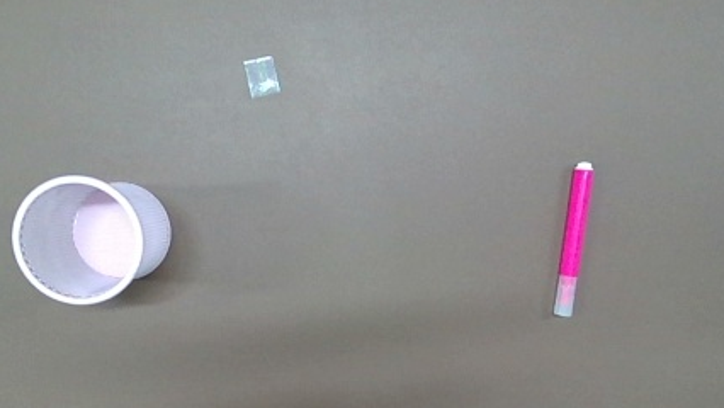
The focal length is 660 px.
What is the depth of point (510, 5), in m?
0.530
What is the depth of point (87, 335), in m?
0.564
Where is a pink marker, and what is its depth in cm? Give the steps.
Location: (582, 182)
Endpoints: (563, 315), (585, 161)
Size in pixels = sqrt((585 - 563)^2 + (315 - 161)^2) = 156 px
Actual size ≈ 13.1 cm
Depth = focal length * actual size / size in pixels = 660 * 13.1 / 156 = 55.4 cm
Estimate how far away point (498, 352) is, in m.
0.578
